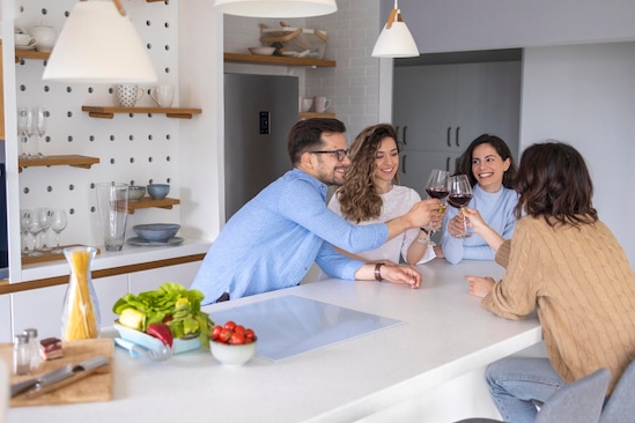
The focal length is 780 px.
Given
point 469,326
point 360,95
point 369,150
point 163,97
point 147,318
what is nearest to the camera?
point 147,318

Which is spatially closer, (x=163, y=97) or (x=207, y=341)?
(x=207, y=341)

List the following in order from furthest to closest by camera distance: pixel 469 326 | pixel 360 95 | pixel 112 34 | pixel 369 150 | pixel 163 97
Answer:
pixel 360 95, pixel 163 97, pixel 369 150, pixel 469 326, pixel 112 34

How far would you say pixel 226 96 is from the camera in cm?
528

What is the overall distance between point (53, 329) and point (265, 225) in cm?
162

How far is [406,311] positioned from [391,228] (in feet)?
1.58

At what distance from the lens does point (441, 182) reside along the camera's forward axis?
3.02 metres

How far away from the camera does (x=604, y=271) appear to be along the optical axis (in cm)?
257

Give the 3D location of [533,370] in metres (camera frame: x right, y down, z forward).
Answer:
(0.76, 0.56, 2.77)

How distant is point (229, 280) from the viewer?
311 centimetres

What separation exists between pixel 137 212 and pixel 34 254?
0.89m

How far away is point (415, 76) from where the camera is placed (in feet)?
27.7

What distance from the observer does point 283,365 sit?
2.05 m

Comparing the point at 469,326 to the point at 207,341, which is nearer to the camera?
the point at 207,341

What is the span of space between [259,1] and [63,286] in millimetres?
2430

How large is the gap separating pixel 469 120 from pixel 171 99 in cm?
402

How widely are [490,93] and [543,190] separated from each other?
5346mm

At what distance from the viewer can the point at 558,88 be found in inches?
250

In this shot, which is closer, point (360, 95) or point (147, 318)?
point (147, 318)

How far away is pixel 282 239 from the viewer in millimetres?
3147

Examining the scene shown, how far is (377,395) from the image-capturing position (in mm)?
1885

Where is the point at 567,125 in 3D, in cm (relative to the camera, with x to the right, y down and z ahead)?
(201, -69, 631)

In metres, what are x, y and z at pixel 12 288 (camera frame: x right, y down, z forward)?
(-1.53, 0.39, 3.91)
